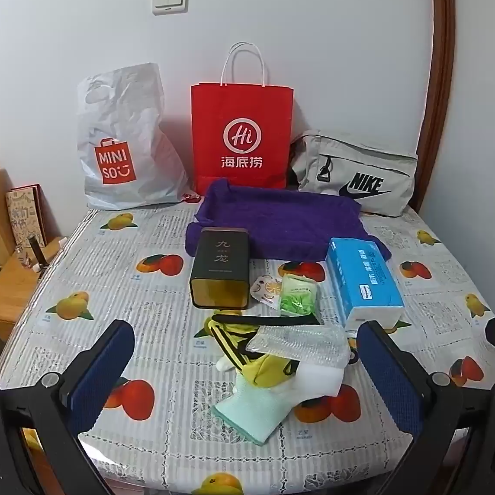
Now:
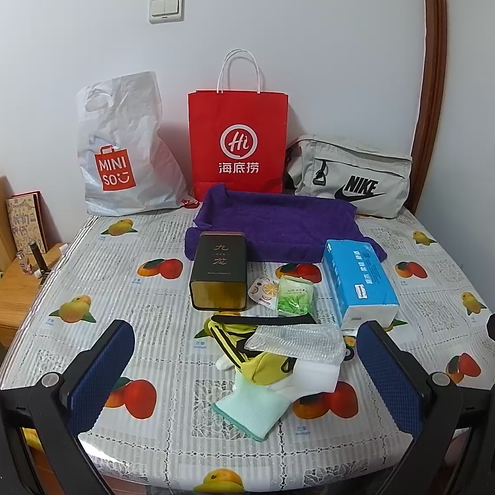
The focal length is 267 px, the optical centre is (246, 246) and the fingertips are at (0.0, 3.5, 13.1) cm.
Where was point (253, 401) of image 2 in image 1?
[254, 404]
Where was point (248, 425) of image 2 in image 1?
[248, 428]
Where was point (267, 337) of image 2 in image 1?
[270, 339]
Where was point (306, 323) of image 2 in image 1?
[310, 324]
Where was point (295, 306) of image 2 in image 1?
[299, 306]
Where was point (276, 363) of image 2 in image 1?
[278, 366]
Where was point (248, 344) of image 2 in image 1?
[250, 346]
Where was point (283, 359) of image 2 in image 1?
[286, 361]
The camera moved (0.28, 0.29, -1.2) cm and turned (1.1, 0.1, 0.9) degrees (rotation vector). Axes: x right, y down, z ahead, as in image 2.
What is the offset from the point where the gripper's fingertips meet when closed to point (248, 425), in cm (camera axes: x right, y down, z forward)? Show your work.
In image 1: (248, 428)
Lens distortion: too large to triangulate
Depth by eye ≈ 23.9 cm
Right of the camera ≈ 0.2 cm
Down from the camera ≈ 19.1 cm
Offset = (right, down, depth) - fingertips = (0.2, 19.1, 23.9) - (0.0, 3.5, 13.1) = (0.2, 15.6, 10.8) cm
Would the fingertips close on that exact spot? no
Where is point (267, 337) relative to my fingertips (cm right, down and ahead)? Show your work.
In image 1: (270, 339)
Lens distortion: small
Without the rotation = (270, 339) rotated by (-1.1, -0.1, -0.9) degrees = (271, 344)
Disparity in y = 344 - 337 = 7 px, too small to triangulate
Depth by eye ≈ 28.8 cm
Right of the camera ≈ 2.4 cm
Down from the camera ≈ 10.3 cm
Offset = (right, down, depth) - fingertips = (2.4, 10.3, 28.8) - (0.0, 3.5, 13.1) = (2.4, 6.8, 15.7) cm
Would the fingertips close on that exact spot? no
